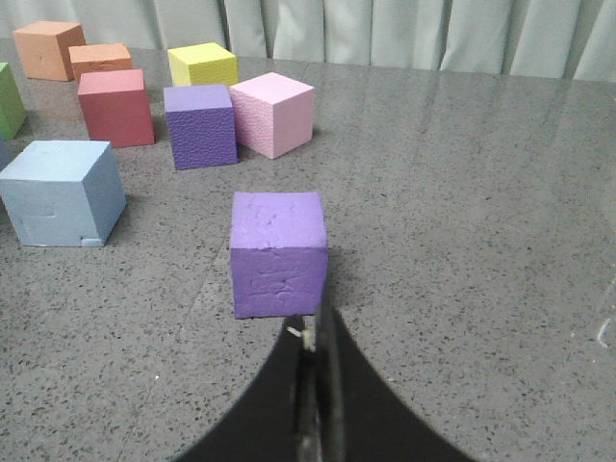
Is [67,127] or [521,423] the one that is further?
[67,127]

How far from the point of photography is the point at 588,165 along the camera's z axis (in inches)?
19.05

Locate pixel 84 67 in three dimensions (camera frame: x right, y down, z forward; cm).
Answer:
(-24.3, -16.7, 52.6)

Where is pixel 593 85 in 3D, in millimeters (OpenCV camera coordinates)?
(405, -189, 671)

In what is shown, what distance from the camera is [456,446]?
0.796ft

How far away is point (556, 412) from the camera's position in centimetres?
25.9

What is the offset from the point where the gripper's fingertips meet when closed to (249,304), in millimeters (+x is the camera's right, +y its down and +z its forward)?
(-38, 22, 184)

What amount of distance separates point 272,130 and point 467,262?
21.8 cm

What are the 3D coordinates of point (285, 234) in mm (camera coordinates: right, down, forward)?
(-12, 9, 286)

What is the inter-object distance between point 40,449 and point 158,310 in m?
0.099

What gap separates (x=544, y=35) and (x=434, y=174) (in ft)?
1.151

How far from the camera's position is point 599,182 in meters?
0.456

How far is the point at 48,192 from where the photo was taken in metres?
0.332

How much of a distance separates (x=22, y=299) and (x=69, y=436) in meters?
0.115

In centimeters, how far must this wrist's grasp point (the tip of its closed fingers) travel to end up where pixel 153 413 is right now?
17.5

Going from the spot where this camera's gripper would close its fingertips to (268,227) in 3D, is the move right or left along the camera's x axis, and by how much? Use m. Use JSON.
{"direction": "left", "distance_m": 0.026}

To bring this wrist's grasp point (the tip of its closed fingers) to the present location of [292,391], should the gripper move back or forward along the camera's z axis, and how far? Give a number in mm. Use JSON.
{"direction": "back", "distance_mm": 37}

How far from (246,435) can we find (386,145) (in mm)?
465

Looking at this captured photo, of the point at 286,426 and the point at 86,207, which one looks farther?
the point at 86,207

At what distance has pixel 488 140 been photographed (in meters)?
0.526

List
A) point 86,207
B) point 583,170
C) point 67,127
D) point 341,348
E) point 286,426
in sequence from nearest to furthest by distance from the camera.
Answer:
1. point 286,426
2. point 341,348
3. point 86,207
4. point 583,170
5. point 67,127

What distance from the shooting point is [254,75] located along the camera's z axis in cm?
67.5

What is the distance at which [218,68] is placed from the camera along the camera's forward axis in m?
0.544

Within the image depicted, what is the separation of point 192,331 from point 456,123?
405 millimetres

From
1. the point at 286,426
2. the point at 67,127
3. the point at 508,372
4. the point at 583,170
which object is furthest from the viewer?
the point at 67,127

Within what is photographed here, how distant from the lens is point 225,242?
1.215ft

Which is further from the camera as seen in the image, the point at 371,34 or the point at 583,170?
the point at 371,34
